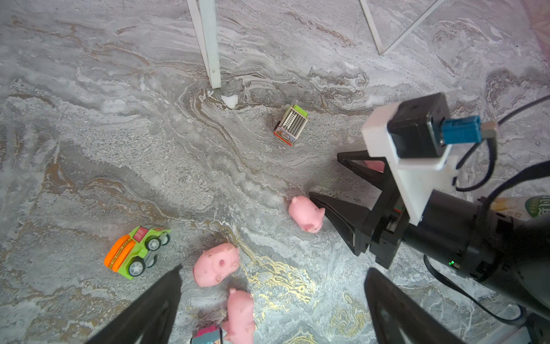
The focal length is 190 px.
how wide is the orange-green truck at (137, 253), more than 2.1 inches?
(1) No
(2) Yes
1
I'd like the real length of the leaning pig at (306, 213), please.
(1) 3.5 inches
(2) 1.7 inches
2
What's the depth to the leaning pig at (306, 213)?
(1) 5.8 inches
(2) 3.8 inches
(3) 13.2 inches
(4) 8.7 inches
4
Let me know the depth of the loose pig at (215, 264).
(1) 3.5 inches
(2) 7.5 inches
2
